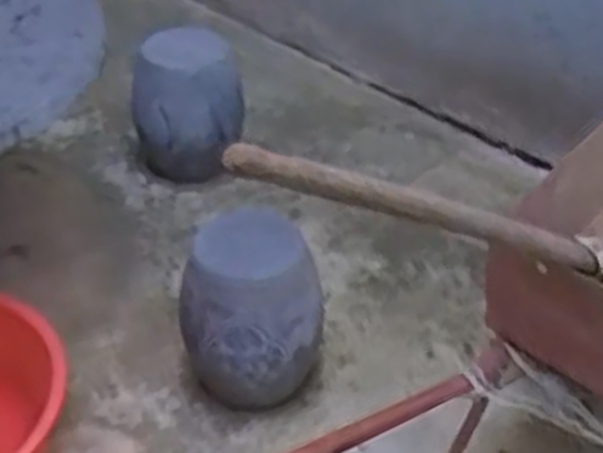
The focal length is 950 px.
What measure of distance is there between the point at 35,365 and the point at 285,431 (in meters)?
0.483

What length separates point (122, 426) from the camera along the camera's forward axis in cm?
183.2

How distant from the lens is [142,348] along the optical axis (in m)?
2.020

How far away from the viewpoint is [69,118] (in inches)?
101.59

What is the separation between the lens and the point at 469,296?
2.054 metres

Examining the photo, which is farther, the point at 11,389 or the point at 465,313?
the point at 465,313

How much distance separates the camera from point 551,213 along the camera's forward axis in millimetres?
1468

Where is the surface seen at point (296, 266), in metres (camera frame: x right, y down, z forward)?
(-0.010, 0.071, 1.707)

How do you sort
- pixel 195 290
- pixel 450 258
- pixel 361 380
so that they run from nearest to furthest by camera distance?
pixel 195 290 → pixel 361 380 → pixel 450 258

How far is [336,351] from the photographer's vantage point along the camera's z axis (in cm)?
200.6

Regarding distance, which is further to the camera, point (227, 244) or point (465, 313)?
point (465, 313)

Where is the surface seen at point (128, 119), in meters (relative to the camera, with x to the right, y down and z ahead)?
(-0.453, -0.279, 2.532)

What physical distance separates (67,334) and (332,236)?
0.640 m

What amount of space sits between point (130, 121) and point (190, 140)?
0.917 feet

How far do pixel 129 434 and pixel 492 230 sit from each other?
0.948m

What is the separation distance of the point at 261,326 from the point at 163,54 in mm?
841

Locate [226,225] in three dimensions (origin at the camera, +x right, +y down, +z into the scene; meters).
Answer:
(-0.141, -0.001, 1.817)

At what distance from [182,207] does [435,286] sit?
2.147 ft

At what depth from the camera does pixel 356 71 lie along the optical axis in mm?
2850

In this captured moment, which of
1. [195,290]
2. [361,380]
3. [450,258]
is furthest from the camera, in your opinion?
[450,258]

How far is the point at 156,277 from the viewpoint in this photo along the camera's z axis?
216.2cm

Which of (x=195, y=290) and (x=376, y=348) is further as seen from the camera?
(x=376, y=348)

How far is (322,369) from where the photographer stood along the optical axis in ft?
6.385
